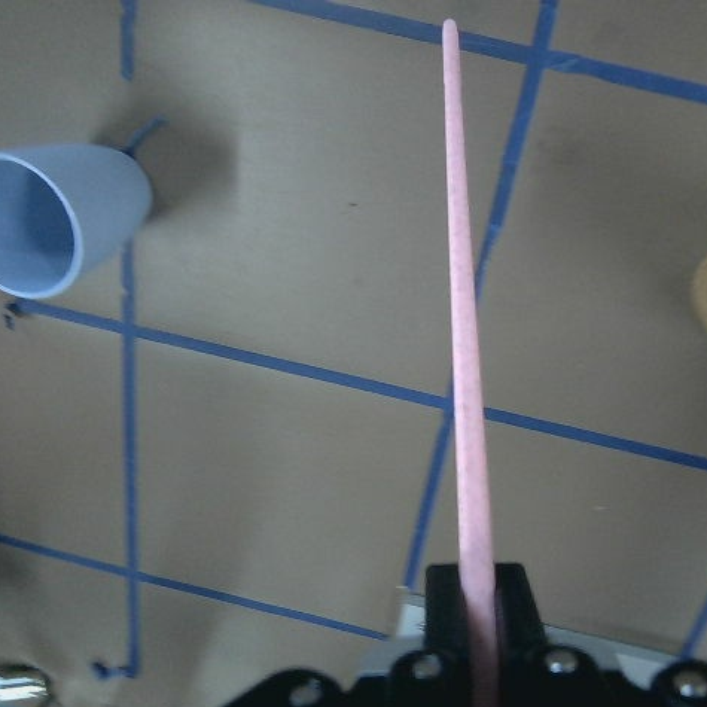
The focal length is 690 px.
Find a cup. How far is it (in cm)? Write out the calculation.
Position in the image: (37, 215)
Edge pixels: (44, 147), (54, 295)
Size in the image = sqrt((54 - 44)^2 + (295 - 147)^2) = 148 px
True size ≈ 8.2 cm
Distance from the camera = focal length * true size / size in the image = 690 * 8.2 / 148 = 38.2 cm
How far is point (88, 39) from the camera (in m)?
0.423
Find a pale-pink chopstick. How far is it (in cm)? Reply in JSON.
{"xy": [477, 569], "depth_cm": 14.6}
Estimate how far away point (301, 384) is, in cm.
51.2
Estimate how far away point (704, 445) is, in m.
0.491
